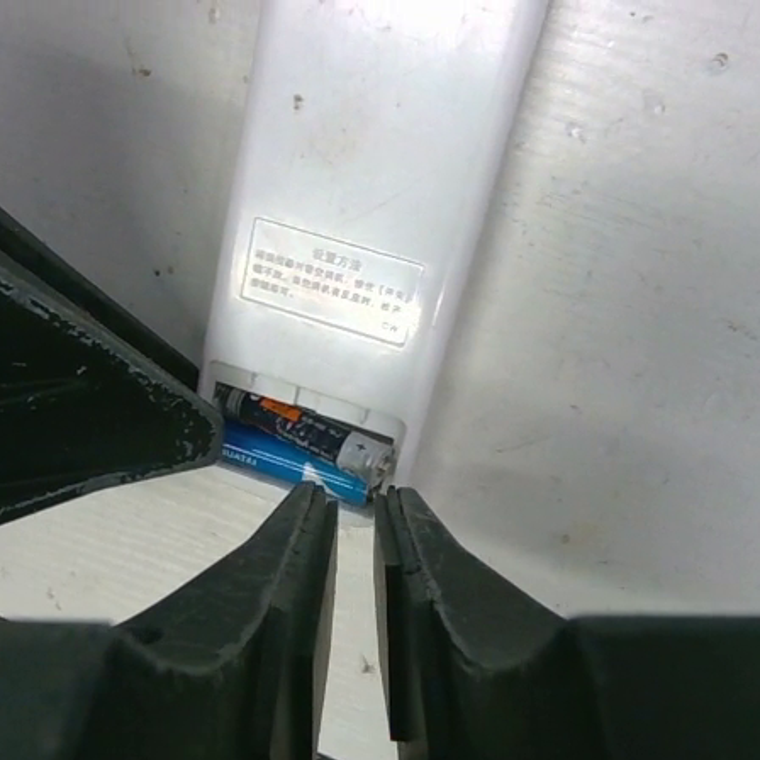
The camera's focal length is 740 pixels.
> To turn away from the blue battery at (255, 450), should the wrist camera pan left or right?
Right
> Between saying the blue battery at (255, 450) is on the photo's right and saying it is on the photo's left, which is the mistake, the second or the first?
The first
